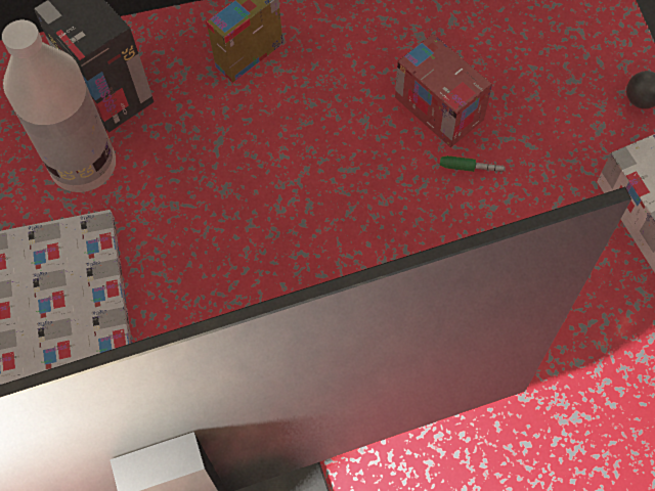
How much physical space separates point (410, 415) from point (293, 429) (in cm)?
12.3

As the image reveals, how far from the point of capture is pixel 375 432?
81.8 cm

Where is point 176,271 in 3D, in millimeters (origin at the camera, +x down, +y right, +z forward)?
(26, -149, 1000)

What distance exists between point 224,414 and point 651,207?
1.657ft

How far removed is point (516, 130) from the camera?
1061 millimetres

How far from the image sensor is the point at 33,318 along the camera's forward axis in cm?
96.2

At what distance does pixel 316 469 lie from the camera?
90.6 centimetres

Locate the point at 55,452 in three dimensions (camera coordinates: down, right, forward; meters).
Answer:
(0.122, -0.160, 0.599)

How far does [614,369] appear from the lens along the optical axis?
0.949 meters

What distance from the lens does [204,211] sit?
1028 mm

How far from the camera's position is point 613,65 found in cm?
109.2

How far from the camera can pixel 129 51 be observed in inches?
39.00

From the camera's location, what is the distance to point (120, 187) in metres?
1.041

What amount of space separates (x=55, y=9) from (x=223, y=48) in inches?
6.67

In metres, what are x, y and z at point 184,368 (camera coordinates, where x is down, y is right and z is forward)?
(0.066, -0.077, 0.545)

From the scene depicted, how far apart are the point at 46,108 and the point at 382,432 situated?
408 mm

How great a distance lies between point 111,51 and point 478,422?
49.4cm
